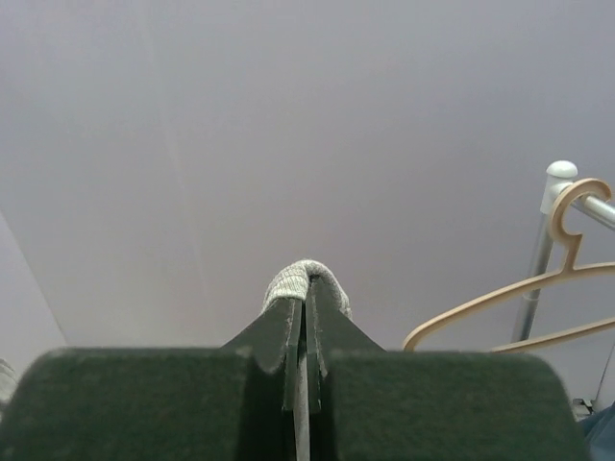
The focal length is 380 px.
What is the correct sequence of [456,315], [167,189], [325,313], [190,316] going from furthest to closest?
1. [190,316]
2. [167,189]
3. [456,315]
4. [325,313]

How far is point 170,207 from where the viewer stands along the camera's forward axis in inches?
28.23

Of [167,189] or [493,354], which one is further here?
[167,189]

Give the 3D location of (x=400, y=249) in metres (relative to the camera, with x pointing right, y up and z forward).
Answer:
(0.173, -0.027, 0.707)

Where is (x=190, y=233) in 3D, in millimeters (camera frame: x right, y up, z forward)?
(-229, 2, 739)

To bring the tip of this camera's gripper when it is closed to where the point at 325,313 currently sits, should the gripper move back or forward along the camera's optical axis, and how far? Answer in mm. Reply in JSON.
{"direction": "back", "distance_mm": 49}

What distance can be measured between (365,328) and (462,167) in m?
0.38

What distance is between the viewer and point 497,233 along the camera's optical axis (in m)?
0.67

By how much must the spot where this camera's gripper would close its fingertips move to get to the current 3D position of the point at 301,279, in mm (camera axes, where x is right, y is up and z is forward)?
(-1, 3, -15)

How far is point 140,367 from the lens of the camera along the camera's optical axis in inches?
1.29

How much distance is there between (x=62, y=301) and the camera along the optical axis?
2.779 feet

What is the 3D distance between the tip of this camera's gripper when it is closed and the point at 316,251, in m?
0.58

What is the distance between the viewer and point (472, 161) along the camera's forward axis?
62.3 centimetres

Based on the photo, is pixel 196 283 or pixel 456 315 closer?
pixel 456 315

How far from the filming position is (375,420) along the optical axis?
3.0cm

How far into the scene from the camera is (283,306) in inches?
4.16

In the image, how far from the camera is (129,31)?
58.5 cm

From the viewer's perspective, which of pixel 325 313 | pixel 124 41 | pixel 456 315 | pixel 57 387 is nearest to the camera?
pixel 57 387

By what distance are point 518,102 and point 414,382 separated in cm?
66.5

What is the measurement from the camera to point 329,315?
0.10 metres

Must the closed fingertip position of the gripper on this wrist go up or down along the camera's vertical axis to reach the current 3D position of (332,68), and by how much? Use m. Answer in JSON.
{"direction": "up", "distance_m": 0.277}

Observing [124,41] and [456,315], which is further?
[124,41]

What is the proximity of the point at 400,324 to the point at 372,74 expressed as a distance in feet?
1.59

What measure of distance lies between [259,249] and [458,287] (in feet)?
1.29

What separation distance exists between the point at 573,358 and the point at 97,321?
1031 millimetres

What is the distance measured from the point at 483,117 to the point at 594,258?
33.5 cm

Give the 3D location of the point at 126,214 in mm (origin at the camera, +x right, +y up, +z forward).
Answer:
(-354, 39, 732)
